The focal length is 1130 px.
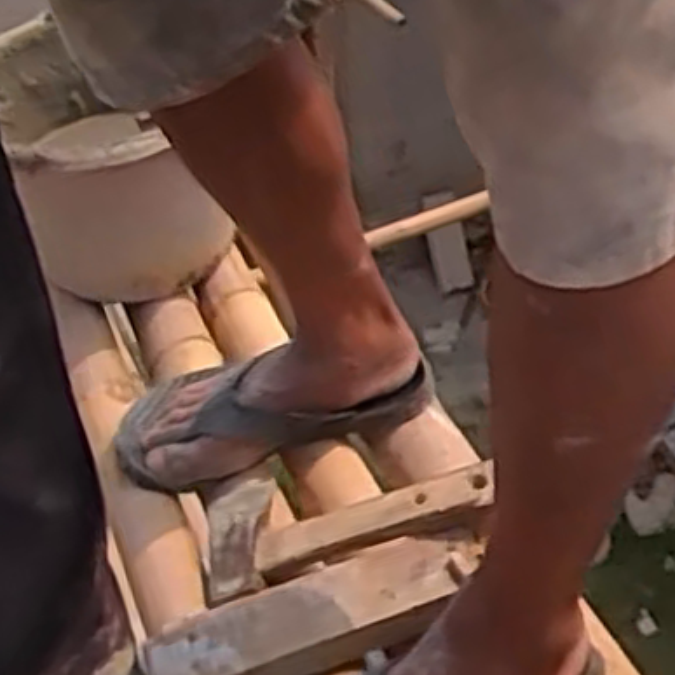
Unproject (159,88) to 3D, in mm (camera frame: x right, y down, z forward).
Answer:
(-94, -131, 593)

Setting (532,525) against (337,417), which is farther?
(337,417)

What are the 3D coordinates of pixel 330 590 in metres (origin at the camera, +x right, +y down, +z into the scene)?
(-0.004, 0.166, 0.754)

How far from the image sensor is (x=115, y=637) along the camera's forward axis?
36.1 cm

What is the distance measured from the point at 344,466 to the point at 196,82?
1.309 ft

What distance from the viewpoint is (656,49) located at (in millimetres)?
412

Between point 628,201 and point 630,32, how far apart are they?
0.066 metres

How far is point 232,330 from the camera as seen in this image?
1.042m

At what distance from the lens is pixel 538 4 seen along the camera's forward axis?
389 mm

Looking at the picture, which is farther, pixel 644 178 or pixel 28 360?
pixel 644 178

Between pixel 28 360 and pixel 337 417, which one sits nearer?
pixel 28 360

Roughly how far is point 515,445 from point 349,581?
0.226 metres

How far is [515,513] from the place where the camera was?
616mm

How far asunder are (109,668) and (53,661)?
20mm

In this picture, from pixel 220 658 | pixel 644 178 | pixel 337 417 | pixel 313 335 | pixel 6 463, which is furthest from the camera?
pixel 337 417

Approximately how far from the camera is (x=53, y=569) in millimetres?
350

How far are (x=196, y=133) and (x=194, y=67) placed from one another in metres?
0.081

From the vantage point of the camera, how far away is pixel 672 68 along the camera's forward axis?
424 millimetres

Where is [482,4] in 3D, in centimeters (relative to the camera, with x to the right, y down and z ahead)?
(5.3, -12.2, 41.0)

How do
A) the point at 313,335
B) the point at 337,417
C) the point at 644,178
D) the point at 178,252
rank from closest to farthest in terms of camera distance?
the point at 644,178
the point at 313,335
the point at 337,417
the point at 178,252

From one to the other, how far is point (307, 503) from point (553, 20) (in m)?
0.568

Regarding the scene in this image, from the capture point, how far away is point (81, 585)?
1.166 ft

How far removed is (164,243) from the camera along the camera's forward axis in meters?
1.045
